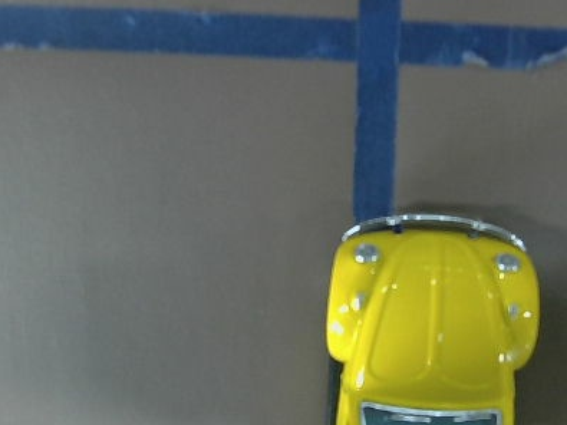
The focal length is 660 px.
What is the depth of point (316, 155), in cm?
16.3
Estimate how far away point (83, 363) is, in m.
0.172
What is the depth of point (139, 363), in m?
0.172
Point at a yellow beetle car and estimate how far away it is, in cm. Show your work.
Position in the image: (432, 320)
Edge pixels: (336, 405), (513, 405)
Apparent span = 513 - 336 = 177 px
Real span ≈ 3.8 cm
Distance = focal length * real span / apparent span = 660 * 3.8 / 177 = 14.2 cm
